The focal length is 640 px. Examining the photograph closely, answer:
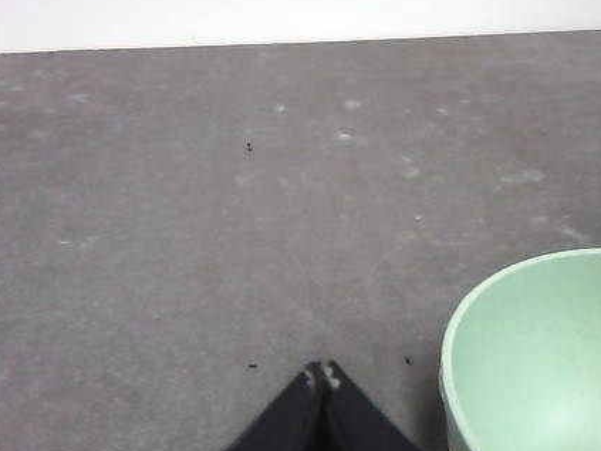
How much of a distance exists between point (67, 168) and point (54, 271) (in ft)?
0.44

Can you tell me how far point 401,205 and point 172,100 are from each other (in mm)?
275

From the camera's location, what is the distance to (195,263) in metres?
0.38

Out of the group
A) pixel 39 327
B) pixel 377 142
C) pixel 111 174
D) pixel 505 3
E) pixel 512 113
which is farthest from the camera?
pixel 505 3

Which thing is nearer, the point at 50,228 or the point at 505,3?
the point at 50,228

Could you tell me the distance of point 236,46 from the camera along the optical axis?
74.0cm

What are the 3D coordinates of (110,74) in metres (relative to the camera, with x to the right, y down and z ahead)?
(-0.192, -0.152, 0.668)

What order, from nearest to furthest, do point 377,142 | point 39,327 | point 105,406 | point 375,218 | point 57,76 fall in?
point 105,406 → point 39,327 → point 375,218 → point 377,142 → point 57,76

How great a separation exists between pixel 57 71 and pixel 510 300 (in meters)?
0.58

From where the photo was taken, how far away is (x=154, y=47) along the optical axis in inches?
29.27

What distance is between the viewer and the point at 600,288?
24.8 cm

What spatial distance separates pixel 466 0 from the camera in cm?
73.9

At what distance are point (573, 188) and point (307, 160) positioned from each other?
7.45 inches

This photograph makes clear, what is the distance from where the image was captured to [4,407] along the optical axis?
28.7 cm

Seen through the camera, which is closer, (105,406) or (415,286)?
(105,406)

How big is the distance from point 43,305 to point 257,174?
180 millimetres

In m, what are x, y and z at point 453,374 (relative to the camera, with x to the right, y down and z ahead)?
(0.047, 0.046, 0.195)

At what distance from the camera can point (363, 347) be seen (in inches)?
12.22

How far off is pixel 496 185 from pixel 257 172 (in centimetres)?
16.9

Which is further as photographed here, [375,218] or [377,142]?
[377,142]

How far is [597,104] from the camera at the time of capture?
563 mm

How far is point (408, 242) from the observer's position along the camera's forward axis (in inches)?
15.27

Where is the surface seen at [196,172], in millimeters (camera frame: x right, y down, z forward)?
(-75, -38, 475)
